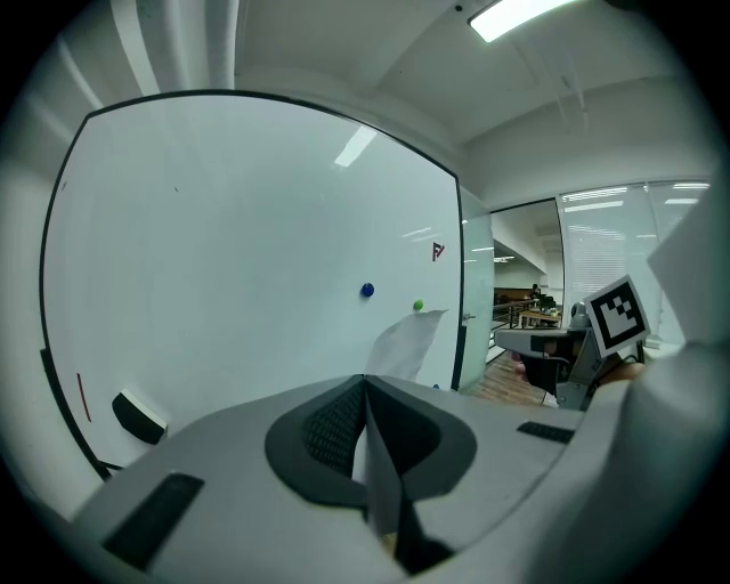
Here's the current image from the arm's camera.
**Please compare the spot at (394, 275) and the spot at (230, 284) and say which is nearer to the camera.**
the spot at (230, 284)

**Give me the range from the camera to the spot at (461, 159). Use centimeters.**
199.1cm

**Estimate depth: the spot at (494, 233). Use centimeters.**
214.7cm

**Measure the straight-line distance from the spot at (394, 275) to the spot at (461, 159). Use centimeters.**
285.8cm

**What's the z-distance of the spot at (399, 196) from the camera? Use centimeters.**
40.8cm

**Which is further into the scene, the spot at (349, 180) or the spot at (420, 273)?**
the spot at (420, 273)

